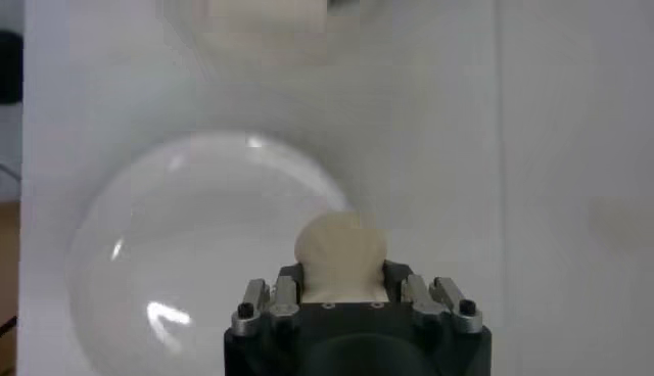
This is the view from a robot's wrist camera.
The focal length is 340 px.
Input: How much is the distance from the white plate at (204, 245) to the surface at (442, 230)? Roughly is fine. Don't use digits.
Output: three hundred nine millimetres
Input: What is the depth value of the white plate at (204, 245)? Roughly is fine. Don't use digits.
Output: three hundred eighty-five millimetres
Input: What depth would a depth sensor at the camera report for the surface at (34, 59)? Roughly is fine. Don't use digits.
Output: three hundred fifty-eight millimetres
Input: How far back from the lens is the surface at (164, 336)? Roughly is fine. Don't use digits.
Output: three hundred seventy millimetres
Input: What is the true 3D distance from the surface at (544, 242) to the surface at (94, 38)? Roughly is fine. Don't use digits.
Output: six hundred forty-five millimetres
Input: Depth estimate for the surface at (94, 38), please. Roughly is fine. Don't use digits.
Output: three hundred seventy-two millimetres
